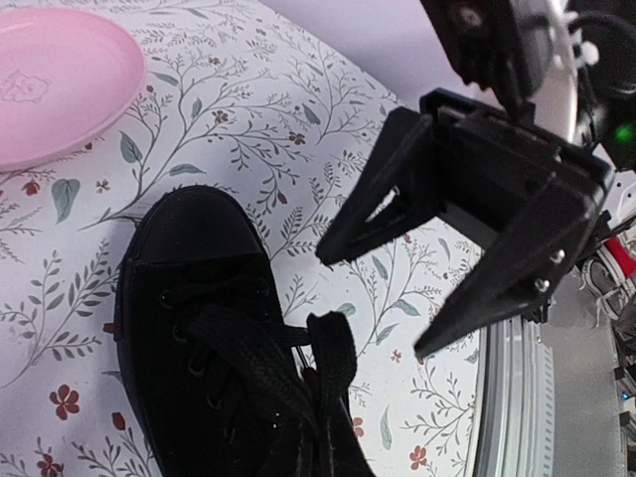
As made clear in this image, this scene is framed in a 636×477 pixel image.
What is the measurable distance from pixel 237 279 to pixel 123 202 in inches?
3.86

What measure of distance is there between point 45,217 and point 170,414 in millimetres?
137

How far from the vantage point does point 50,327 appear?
0.134 metres

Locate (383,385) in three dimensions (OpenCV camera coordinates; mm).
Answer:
(48, 107, 221)

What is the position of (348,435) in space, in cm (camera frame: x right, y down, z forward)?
(0.8, 4.6, 6.8)

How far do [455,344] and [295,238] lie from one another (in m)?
0.175

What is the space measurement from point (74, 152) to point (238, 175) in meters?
0.124

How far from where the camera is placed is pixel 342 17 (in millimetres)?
474

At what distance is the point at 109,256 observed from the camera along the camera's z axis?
171 millimetres

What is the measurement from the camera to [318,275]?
242mm

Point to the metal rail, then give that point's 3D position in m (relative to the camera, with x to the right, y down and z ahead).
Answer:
(522, 398), at (0.225, 0.179, 0.291)

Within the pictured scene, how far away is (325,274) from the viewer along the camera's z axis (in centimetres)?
24.6

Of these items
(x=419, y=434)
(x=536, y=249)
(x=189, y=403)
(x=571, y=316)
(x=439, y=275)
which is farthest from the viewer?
(x=571, y=316)

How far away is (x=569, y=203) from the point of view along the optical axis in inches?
3.67

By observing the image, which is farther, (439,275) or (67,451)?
(439,275)

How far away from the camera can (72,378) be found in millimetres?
129

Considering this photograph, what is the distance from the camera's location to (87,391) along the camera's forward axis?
13.0cm

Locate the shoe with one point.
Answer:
(190,329)

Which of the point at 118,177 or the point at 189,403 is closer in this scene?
the point at 189,403
